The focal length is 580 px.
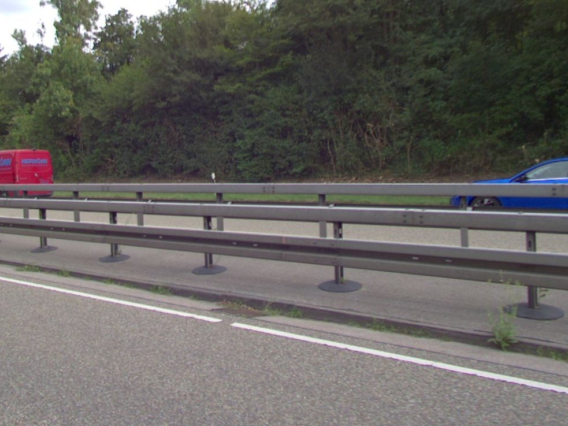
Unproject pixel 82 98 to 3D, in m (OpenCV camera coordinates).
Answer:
(-13.28, -7.31, 36.24)

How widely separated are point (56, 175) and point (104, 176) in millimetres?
12692

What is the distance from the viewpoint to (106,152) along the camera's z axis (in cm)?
3410

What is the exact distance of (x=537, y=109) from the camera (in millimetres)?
24067

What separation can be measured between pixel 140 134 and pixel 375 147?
1330 centimetres

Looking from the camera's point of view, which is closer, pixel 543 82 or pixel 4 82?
pixel 543 82

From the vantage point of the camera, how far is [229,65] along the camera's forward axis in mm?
31248

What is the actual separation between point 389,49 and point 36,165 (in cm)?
1629

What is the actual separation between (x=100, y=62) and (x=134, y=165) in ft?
50.5

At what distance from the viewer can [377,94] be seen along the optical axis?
24535 mm

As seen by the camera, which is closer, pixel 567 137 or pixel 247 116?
pixel 567 137

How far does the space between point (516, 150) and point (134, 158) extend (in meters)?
19.6

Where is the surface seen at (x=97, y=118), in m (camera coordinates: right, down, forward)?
(-10.99, -5.43, 32.69)

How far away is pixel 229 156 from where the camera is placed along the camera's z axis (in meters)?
28.7

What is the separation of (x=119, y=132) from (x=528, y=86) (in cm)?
2188

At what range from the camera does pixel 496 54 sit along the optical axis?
76.8ft

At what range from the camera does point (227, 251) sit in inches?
295

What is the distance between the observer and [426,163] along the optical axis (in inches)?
963

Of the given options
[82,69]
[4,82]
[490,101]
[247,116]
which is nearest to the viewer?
[490,101]

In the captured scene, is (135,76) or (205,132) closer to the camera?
(205,132)

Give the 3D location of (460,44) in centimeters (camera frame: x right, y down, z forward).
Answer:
(745, -709, 2622)

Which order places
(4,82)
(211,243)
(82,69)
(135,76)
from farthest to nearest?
(4,82) > (82,69) > (135,76) > (211,243)

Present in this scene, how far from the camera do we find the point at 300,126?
86.1ft
